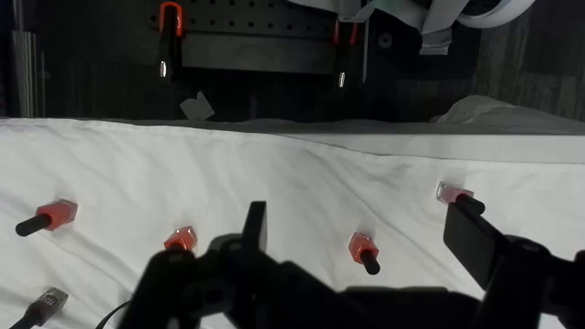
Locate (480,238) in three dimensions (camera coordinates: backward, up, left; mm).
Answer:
(-130, -28, -72)

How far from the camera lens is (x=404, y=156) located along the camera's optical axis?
46.4cm

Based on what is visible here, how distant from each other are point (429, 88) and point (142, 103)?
1.19 meters

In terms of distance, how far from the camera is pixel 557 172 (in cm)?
46.6

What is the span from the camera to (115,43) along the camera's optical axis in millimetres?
519

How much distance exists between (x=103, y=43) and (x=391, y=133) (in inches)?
17.98

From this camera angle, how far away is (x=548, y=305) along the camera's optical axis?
112 mm

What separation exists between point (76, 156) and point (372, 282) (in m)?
0.45

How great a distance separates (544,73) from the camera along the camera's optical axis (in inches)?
55.12

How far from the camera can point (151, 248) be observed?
0.48 meters

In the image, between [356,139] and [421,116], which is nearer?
[356,139]

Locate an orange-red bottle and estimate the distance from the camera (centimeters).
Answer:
[364,246], 45.6 centimeters

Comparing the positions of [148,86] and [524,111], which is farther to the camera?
[148,86]

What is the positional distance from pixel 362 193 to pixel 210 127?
0.754 ft

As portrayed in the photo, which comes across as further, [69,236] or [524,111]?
[524,111]

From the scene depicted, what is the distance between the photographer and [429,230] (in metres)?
0.48

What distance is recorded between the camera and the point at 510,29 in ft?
4.55

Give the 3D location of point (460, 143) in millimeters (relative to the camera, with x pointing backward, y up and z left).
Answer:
(-462, 33, -229)
